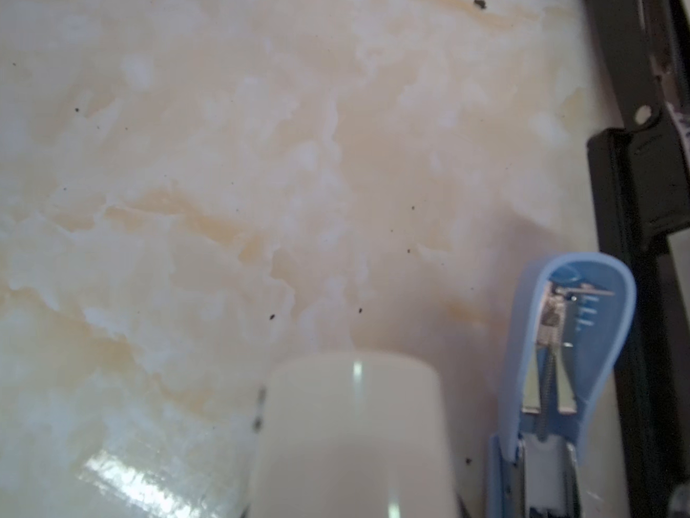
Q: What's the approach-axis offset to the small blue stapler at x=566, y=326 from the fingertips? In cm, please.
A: 2 cm
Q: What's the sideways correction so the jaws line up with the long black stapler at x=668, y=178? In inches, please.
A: 4 in right
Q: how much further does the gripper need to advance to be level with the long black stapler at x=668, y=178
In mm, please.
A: 56 mm
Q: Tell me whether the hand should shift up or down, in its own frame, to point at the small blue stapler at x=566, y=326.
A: up
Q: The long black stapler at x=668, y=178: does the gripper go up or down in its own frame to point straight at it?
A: up
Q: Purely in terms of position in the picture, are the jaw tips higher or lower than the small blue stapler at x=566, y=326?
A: lower
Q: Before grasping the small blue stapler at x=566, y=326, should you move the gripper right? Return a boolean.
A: true
